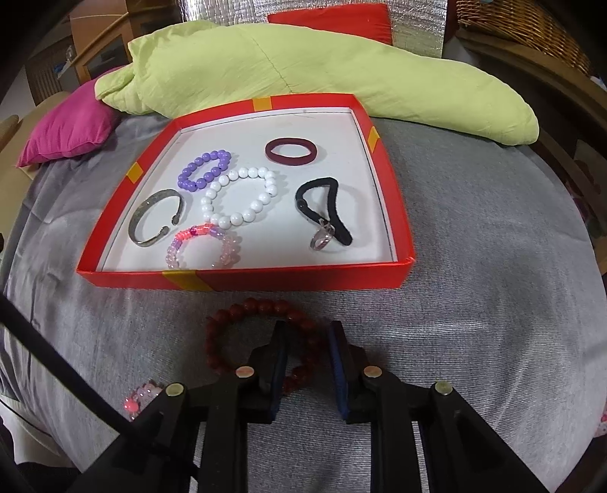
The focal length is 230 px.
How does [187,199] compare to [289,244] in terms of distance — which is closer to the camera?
[289,244]

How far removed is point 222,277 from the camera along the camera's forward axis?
0.122 meters

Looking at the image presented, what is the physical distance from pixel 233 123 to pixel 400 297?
302 millimetres

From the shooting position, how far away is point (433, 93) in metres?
0.212

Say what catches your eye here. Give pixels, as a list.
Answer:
- red bead bracelet [243,315]

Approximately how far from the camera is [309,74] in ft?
0.793

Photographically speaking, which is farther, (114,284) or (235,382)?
(114,284)

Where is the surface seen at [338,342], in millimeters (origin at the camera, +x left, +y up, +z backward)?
(-14, -34, -101)

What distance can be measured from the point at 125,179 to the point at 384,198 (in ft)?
0.883

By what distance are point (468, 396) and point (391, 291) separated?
0.275 ft

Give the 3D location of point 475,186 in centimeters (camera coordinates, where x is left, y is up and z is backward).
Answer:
(-17.7, 8.5, -18.8)

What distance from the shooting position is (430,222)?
0.534 ft

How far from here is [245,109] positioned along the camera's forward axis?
261mm

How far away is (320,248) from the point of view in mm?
147

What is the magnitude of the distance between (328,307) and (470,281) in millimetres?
104

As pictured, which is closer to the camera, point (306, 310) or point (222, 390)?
point (222, 390)

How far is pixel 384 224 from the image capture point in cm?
15.7

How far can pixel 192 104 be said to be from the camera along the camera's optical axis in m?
0.284
